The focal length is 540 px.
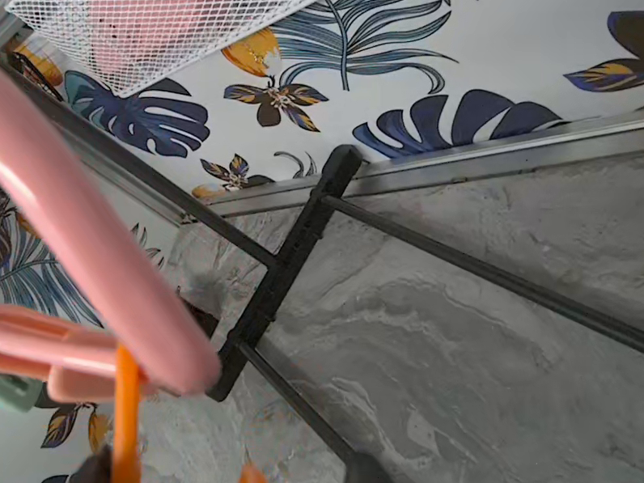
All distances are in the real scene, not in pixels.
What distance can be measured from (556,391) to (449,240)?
0.506 feet

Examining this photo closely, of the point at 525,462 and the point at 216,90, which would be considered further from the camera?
the point at 216,90

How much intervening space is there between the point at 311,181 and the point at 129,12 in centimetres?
42.0

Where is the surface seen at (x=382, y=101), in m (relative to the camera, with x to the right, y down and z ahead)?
(0.059, -0.139, 0.574)

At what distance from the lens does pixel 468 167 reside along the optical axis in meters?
0.576

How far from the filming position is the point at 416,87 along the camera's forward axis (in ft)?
1.778

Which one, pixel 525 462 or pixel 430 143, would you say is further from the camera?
pixel 430 143

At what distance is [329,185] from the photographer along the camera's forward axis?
64.7 centimetres

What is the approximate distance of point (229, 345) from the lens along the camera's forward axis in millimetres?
636

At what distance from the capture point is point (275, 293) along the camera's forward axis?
0.634 meters

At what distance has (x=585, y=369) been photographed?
0.430 meters

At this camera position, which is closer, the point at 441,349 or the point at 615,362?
the point at 615,362

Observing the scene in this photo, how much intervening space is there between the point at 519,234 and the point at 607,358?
116 millimetres

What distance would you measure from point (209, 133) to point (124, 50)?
14.36 inches

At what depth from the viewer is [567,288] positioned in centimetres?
46.0

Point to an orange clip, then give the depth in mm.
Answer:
[124,442], 88 mm

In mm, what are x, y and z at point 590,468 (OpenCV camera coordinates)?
(167, 133, 403)

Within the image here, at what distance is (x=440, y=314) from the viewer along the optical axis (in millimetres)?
515
